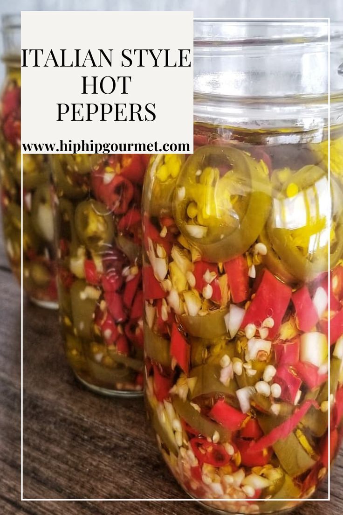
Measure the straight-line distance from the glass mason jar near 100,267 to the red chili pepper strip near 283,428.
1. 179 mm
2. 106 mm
2.
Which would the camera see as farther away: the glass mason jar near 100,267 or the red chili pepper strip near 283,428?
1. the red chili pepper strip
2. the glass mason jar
2.
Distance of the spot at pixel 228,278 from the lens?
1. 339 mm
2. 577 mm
1.
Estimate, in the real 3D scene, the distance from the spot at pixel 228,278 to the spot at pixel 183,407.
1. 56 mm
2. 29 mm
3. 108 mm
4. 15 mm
1.
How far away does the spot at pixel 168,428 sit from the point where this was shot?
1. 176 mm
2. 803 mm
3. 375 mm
3.
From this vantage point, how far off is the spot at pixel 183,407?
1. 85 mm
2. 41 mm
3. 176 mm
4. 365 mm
4.
